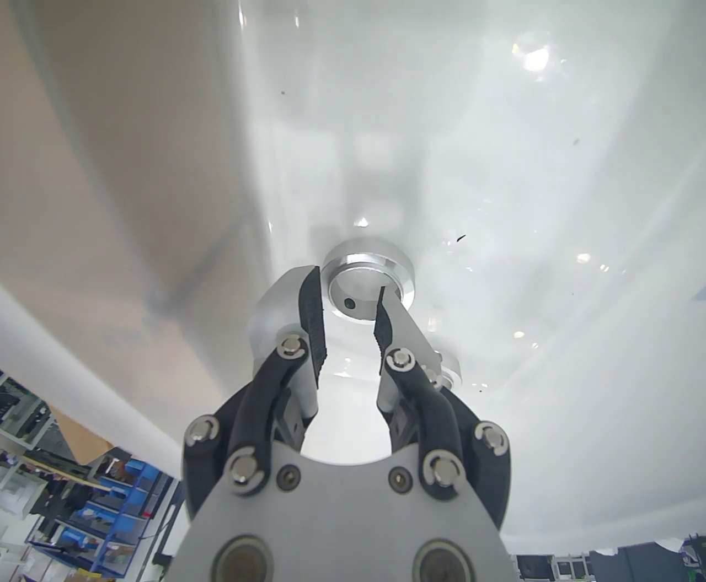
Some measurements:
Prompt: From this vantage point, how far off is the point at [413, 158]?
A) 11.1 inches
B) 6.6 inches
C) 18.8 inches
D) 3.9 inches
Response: D) 3.9 inches

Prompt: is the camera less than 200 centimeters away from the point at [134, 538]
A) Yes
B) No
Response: B) No

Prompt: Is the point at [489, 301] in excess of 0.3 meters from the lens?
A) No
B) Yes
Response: A) No

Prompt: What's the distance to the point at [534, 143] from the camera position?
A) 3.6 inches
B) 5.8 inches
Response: A) 3.6 inches

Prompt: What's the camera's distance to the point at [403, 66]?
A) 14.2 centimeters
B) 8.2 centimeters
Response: B) 8.2 centimeters

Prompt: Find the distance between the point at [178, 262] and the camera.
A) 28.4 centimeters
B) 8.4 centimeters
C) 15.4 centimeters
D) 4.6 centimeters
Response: B) 8.4 centimeters

